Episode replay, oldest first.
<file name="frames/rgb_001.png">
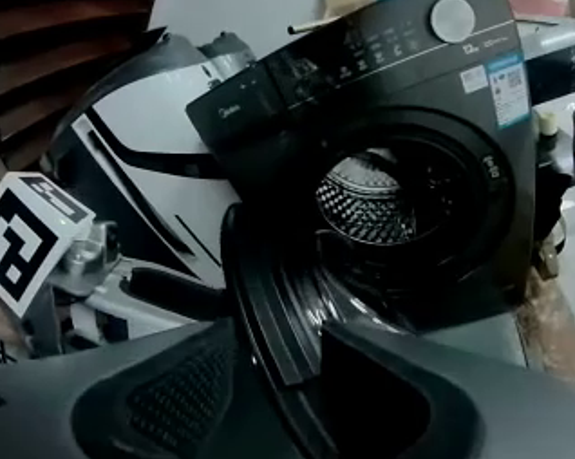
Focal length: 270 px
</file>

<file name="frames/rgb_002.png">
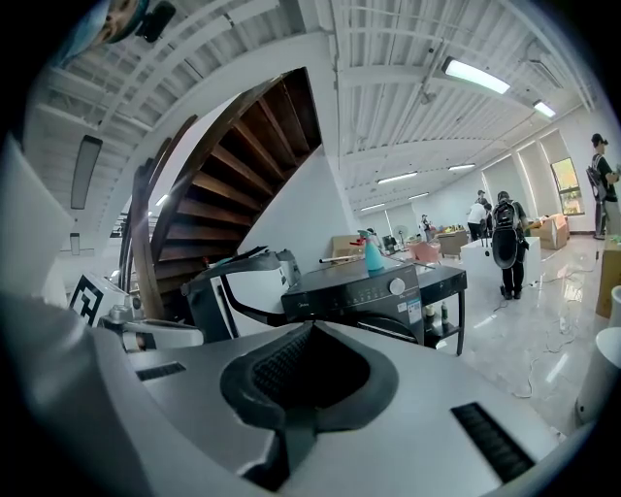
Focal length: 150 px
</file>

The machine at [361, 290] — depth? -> 54.8 cm
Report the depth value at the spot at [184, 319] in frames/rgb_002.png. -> 132.3 cm
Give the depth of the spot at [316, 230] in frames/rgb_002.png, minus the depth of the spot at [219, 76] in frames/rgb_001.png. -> 111.5 cm
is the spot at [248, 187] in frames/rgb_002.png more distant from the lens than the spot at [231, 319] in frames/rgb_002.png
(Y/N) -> Y
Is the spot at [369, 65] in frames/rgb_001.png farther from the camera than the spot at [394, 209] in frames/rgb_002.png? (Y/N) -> N
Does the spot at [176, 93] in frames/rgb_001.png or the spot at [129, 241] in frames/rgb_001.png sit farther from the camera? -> the spot at [129, 241] in frames/rgb_001.png
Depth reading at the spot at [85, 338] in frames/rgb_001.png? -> 16.1 cm
